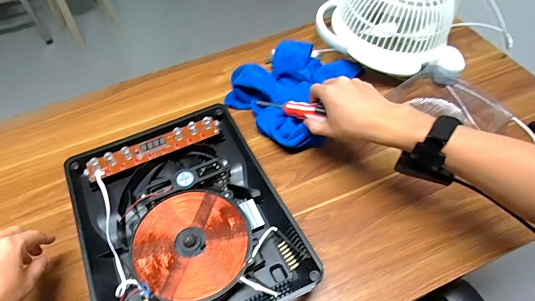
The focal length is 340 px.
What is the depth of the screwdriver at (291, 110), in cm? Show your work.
Edges: (256, 104), (325, 111)
True span across the view ≈ 11.6 cm
Span in pixels = sqrt((325 - 256)^2 + (111 - 104)^2) = 69 px
Depth = focal length * true span / span in pixels = 340 * 11.6 / 69 = 57.2 cm
